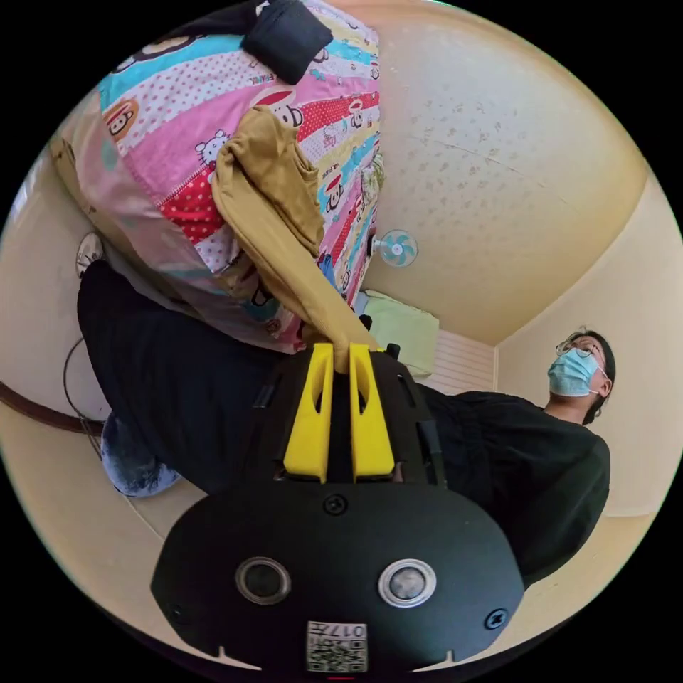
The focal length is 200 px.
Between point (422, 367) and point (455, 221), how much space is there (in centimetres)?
162.8

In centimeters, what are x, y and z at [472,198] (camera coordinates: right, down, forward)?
(100.0, -115.1, 110.3)

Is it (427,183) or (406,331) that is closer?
(427,183)

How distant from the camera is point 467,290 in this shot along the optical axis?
2.01m

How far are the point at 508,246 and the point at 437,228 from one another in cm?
70.3

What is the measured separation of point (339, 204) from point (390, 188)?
892mm

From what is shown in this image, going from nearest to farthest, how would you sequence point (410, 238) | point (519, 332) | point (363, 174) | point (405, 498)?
point (405, 498) → point (363, 174) → point (410, 238) → point (519, 332)

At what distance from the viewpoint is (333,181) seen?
623mm

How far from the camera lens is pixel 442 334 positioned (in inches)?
110.30

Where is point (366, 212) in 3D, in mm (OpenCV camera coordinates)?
(156, -949, 1223)

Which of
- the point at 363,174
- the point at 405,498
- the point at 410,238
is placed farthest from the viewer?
the point at 410,238

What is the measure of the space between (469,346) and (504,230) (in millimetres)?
1925

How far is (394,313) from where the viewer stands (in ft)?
8.11

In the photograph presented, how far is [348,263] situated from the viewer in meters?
1.18

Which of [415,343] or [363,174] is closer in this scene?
[363,174]

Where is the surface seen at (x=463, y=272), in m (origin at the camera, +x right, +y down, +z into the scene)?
(1.260, -0.791, 1.810)

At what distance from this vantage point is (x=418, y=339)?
2422 mm

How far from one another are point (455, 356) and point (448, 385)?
17.82 inches

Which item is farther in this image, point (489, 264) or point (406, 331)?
point (406, 331)

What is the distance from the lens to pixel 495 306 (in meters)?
2.04

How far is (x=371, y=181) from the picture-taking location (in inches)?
39.92

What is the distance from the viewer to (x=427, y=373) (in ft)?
7.59

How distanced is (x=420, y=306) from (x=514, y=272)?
4.168 ft
